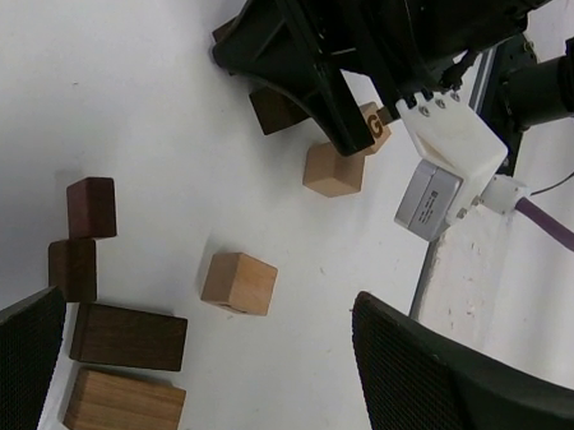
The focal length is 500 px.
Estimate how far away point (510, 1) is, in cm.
20.9
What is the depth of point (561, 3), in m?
0.677
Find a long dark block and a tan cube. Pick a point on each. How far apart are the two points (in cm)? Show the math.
Long dark block: at (128, 337), depth ≈ 25.8 cm
Tan cube: at (237, 282), depth ≈ 28.3 cm
Gap across the image ≈ 6.3 cm
Depth gap = 28.3 - 25.8 = 2.5 cm
Distance = sqrt(gap across the image^2 + depth gap^2) = sqrt(6.3^2 + 2.5^2) = 6.8 cm
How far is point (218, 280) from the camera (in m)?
0.295
